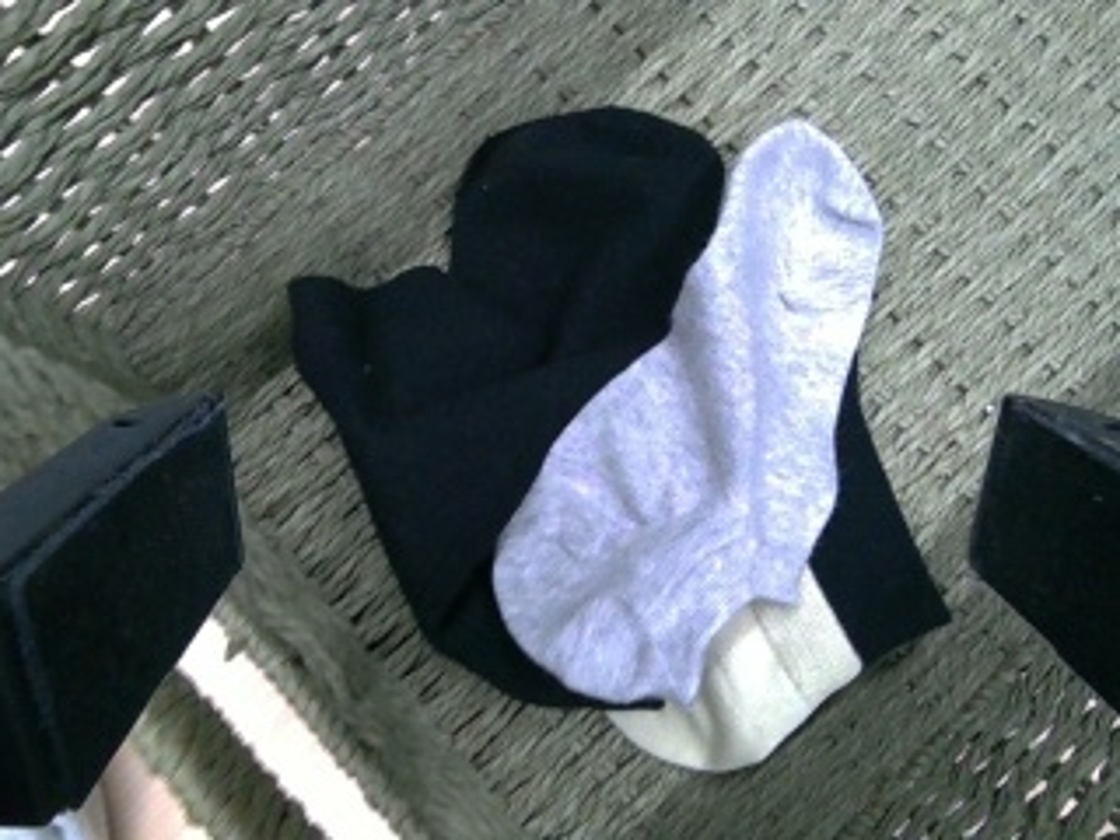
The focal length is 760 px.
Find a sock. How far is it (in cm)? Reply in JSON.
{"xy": [663, 533], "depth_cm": 18.1}
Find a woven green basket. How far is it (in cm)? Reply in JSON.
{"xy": [99, 162], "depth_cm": 17.5}
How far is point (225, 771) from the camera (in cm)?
11.4
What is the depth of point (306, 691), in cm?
15.7
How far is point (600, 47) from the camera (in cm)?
24.2
